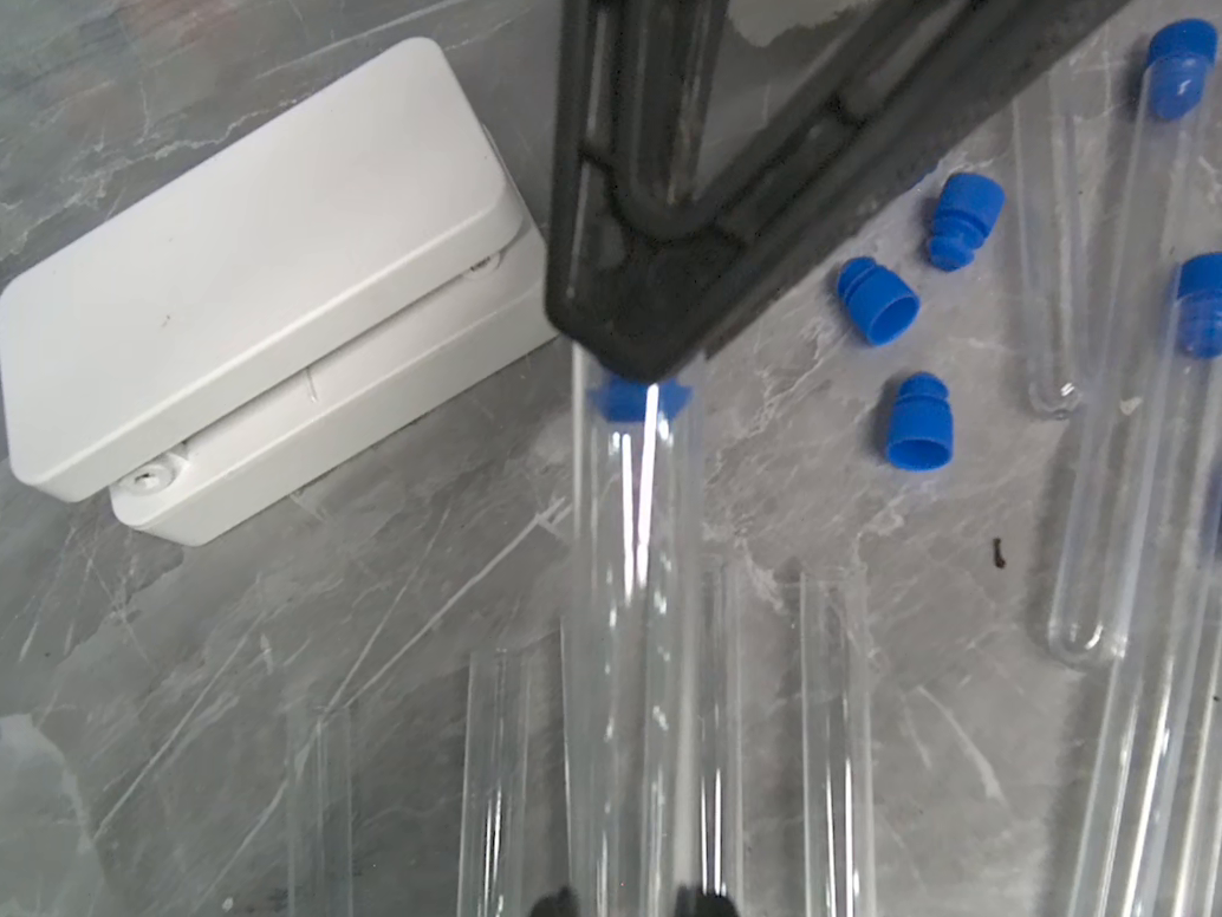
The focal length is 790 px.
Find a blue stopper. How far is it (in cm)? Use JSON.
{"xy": [917, 444], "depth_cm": 19.9}
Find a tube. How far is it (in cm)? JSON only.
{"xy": [1177, 479], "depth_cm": 18.5}
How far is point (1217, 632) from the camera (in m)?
0.173
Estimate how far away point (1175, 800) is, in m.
0.166
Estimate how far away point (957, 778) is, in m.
0.176
